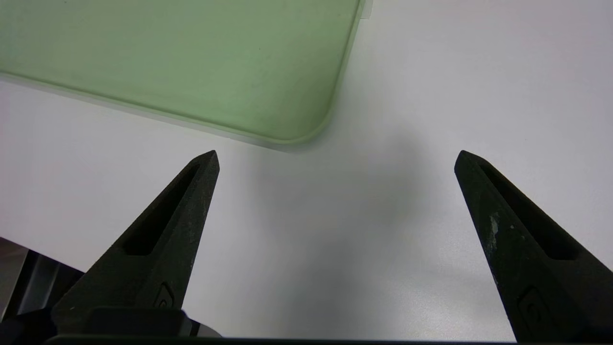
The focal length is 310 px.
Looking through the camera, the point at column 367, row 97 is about 23 centimetres away.
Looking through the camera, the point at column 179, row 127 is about 26 centimetres away.
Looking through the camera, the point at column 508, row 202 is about 9 centimetres away.
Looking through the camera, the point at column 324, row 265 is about 22 centimetres away.
